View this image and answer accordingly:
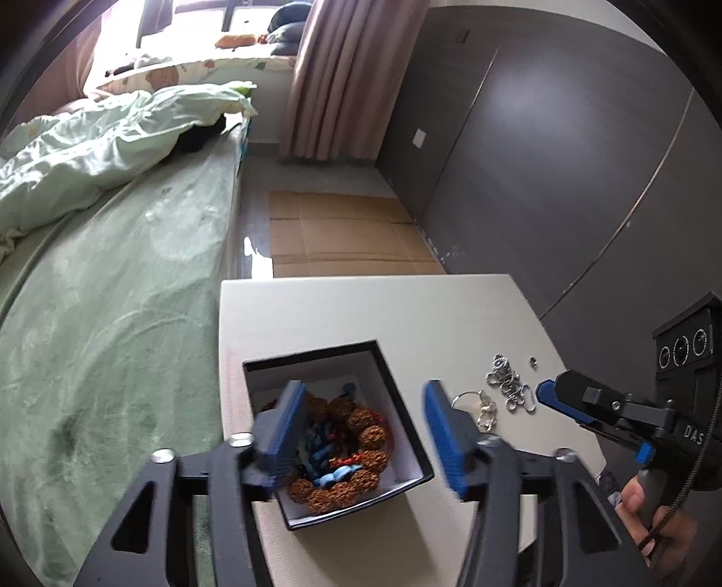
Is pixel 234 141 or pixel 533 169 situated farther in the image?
pixel 533 169

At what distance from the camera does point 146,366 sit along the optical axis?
0.632ft

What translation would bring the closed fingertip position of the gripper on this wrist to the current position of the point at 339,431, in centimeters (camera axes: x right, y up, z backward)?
(-1.8, -5.2, -6.1)

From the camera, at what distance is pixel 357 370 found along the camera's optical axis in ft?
0.767

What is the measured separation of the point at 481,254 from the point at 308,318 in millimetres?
808

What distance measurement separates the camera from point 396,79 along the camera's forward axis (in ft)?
3.600

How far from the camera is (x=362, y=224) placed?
1160 millimetres

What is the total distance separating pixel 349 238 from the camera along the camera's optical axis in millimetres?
1076

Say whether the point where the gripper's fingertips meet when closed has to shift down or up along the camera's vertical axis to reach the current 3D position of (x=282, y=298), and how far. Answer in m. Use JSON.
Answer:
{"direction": "up", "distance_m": 0.051}

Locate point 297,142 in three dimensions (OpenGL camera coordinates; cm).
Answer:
(-35.3, 92.0, -126.3)

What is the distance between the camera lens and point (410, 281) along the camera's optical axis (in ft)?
1.145

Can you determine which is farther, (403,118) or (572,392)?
(403,118)

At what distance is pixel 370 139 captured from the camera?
1.394 meters

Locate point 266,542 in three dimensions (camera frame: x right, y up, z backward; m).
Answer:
(-0.070, -0.166, -0.141)

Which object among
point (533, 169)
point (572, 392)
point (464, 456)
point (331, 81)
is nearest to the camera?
point (464, 456)

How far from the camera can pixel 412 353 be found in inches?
11.10

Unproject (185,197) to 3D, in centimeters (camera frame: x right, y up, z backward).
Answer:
(-28.5, 18.6, -35.1)

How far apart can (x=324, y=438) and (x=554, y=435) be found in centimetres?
27.5

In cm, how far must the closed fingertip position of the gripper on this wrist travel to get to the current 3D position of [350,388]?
9.7

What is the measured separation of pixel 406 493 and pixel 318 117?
153.7 cm

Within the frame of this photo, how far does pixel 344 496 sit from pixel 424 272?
0.978 m

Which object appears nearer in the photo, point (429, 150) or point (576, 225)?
point (576, 225)

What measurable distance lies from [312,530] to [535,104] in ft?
3.443

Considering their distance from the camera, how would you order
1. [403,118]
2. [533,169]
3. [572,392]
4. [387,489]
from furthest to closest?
[403,118]
[533,169]
[387,489]
[572,392]

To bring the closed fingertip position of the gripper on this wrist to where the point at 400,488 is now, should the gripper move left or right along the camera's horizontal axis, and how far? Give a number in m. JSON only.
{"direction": "right", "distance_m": 0.024}

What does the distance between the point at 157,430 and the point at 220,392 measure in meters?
0.068

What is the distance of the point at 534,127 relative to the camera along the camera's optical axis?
0.577 metres
